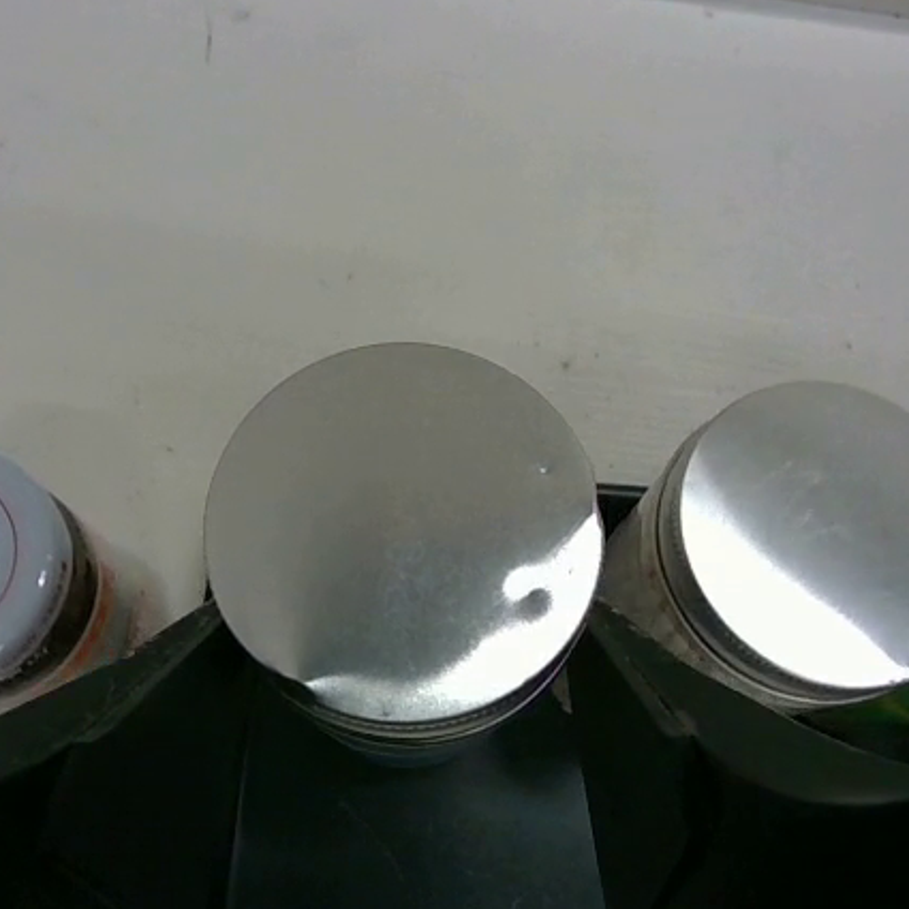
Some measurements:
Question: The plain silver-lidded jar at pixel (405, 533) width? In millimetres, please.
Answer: 59 mm

